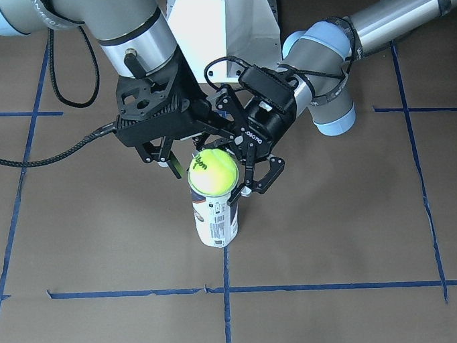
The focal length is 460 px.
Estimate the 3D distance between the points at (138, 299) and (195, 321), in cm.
10.9
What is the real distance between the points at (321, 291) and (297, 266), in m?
0.063
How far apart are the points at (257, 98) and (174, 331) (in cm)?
41.4
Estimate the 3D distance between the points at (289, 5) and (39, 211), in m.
0.759
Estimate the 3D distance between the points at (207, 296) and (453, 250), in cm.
47.7
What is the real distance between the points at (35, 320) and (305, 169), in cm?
57.6
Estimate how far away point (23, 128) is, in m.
0.958
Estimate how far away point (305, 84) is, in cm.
71.1
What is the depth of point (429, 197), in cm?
93.3
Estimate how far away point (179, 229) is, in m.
0.881
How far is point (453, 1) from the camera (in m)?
0.836
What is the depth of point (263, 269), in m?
0.851
